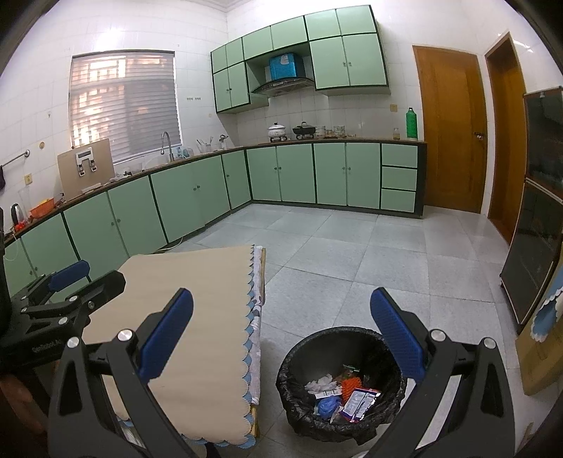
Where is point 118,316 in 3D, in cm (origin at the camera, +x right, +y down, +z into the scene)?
(-43.4, 22.6, 41.2)

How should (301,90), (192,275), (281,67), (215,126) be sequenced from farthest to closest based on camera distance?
1. (215,126)
2. (301,90)
3. (281,67)
4. (192,275)

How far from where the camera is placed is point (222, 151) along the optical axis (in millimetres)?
2294

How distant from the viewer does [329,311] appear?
1.04 metres

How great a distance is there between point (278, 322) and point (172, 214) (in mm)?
1469

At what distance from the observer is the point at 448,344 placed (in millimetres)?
61

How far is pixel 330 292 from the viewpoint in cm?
117.1

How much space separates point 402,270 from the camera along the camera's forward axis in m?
1.24

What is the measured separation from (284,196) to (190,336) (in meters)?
2.32

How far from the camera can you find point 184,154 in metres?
2.36

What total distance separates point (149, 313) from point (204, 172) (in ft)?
6.37

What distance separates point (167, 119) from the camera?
2065 mm

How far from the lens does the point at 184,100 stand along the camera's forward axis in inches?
86.27

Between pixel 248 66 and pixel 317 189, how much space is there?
1875mm

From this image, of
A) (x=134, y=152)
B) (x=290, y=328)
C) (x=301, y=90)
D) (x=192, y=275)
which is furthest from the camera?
(x=301, y=90)

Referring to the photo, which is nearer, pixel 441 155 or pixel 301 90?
pixel 441 155

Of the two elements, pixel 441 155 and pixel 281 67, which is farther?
pixel 281 67

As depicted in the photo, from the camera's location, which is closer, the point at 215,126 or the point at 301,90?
the point at 301,90

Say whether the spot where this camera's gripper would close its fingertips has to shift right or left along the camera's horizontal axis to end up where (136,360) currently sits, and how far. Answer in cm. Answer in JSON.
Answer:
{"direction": "left", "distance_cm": 6.1}

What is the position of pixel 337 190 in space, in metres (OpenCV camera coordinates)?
(0.581, -0.432, 2.222)

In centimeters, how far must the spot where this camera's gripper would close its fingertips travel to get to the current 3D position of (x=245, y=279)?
42.8

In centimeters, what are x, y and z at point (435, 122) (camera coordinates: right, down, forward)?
(170.7, -122.0, 175.1)

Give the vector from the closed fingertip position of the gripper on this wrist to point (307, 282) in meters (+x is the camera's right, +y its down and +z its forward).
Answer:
(0.143, 0.278, 1.155)

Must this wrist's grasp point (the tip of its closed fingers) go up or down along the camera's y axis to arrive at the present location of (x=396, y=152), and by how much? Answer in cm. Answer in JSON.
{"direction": "up", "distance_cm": 77.0}

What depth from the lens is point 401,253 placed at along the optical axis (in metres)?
1.40

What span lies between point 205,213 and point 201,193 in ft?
0.71

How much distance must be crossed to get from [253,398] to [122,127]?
8.271 ft
